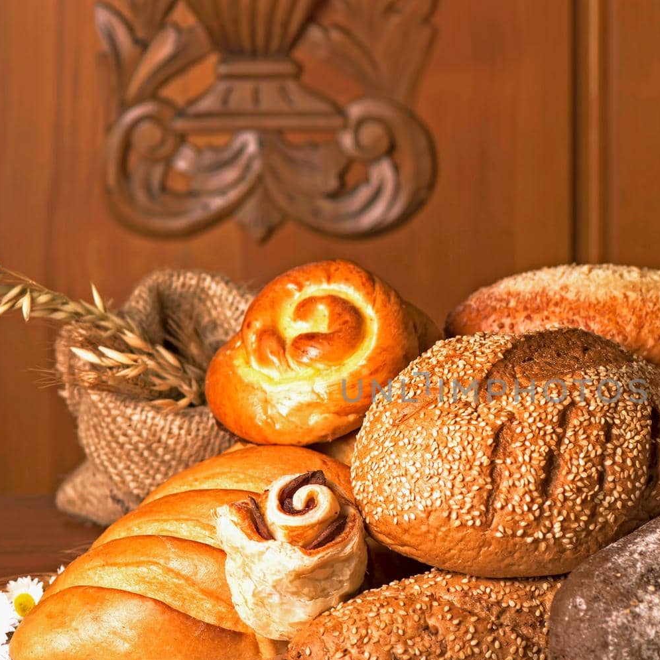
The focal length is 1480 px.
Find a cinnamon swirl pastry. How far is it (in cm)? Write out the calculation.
Location: (313, 353)
Edges: (217, 417), (400, 298)
Size in pixels = √((400 − 217)² + (417 − 298)²) = 218 px
Real size ≈ 13.8 cm
Depth = focal length × real size ÷ size in pixels = 1480 × 13.8 ÷ 218 = 93.7 cm
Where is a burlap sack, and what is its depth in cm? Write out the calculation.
Location: (132, 422)
Edges: (90, 518), (203, 272)
Size in pixels = √((203 − 90)² + (518 − 272)²) = 271 px
Real size ≈ 21.0 cm
Depth = focal length × real size ÷ size in pixels = 1480 × 21.0 ÷ 271 = 114.7 cm
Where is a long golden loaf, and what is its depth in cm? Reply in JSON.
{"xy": [162, 584], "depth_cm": 83.6}
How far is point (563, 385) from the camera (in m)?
0.829
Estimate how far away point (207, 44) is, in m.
1.533
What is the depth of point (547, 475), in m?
0.799
